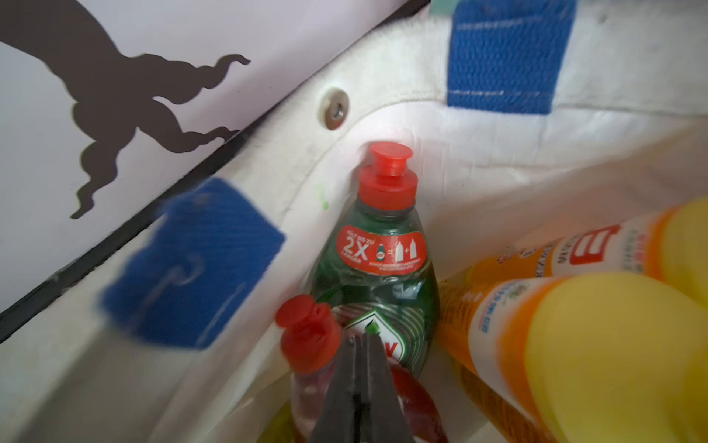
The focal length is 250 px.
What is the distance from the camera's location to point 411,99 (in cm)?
10.7

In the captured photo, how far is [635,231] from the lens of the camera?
3.58 inches

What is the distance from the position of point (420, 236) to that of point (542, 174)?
2.33 inches

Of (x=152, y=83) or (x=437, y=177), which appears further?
(x=152, y=83)

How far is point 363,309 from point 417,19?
0.13 metres

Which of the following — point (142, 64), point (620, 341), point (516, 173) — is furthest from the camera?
point (142, 64)

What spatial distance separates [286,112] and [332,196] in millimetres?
46

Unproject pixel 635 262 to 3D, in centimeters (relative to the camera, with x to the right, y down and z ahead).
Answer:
(9.8, 1.6, 8.6)

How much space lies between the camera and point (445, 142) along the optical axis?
0.12 meters

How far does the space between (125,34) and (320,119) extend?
238mm

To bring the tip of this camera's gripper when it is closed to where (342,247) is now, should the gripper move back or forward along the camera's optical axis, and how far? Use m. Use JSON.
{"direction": "forward", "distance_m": 0.040}

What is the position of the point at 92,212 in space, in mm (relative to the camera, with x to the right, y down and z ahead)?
(-298, 0, 278)

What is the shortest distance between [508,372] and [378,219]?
76 millimetres

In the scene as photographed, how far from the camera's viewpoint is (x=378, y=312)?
0.14 metres

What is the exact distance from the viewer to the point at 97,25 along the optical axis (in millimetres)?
191

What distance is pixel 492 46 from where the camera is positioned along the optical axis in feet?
0.30

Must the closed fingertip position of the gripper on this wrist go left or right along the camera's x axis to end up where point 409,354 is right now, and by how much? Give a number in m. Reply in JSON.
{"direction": "right", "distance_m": 0.031}

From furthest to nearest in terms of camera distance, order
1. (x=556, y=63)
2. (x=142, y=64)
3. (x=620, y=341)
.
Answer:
(x=142, y=64) > (x=556, y=63) > (x=620, y=341)

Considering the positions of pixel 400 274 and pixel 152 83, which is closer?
pixel 400 274

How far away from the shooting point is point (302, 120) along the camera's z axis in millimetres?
85

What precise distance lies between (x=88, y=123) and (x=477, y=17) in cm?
32.0

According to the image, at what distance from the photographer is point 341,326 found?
0.14m

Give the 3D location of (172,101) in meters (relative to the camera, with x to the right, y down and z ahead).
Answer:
(-0.195, -0.110, 0.262)

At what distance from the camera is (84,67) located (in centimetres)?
20.1

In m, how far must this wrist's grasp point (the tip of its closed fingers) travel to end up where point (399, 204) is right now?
0.06

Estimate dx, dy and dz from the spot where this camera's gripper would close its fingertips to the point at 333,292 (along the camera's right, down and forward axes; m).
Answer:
(-0.013, -0.007, 0.047)

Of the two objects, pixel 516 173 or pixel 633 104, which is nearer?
pixel 633 104
